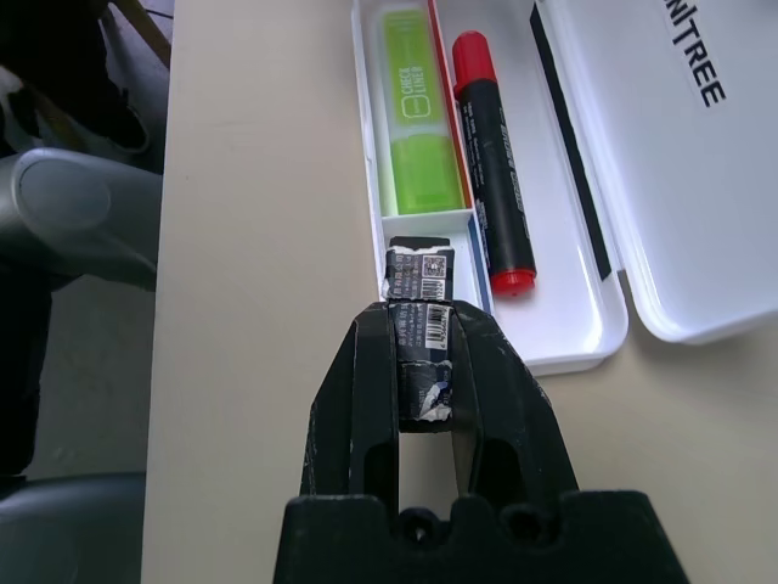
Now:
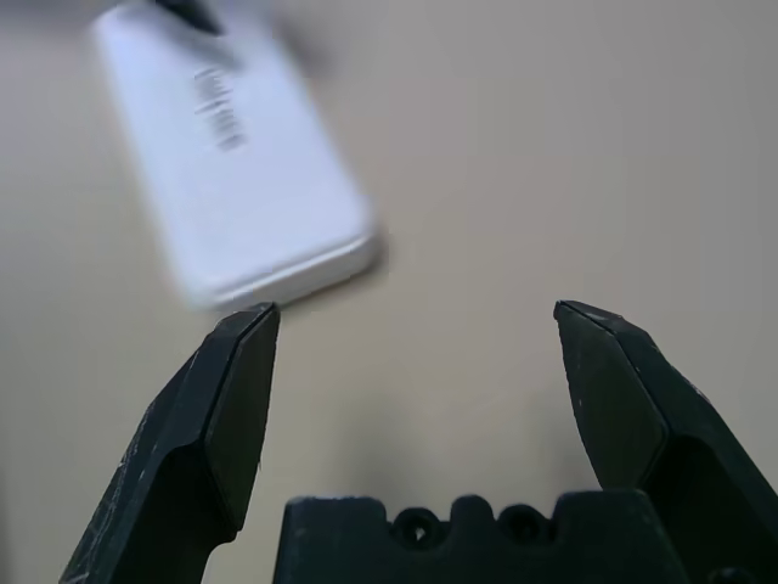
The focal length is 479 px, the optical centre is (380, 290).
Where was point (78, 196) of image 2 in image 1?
[273, 174]
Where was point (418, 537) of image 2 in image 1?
on the gripper
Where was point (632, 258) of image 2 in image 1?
out of view
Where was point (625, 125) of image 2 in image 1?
out of view
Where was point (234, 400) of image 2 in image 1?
on the gripper
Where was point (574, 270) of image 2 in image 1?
out of view
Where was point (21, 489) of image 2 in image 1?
[159, 503]
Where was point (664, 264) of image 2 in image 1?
out of view
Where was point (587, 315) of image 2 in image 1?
on the gripper
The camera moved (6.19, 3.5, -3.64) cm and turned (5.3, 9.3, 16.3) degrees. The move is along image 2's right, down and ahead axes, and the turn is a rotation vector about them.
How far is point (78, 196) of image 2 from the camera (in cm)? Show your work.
In image 1: (273, 174)
Lens distortion: small
Corrected for the turn = (273, 174) rotated by (-5.3, -9.3, -16.3) degrees = (167, 261)
Disparity in x = 167 - 78 = 89 px
Pixels from centre = 167 - 380 = -213 px
Depth = (focal length * move right - pixels from centre * move ahead) / disparity = (479 * 6.19 - (-213) * (-3.64)) / 89 = (2965.01 - 775.32) / 89 = 2189.69 / 89 = 24.6 cm
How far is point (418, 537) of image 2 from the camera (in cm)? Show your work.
In image 1: it moves with the camera, so can't triangulate
Estimated depth ≈ 6.3 cm
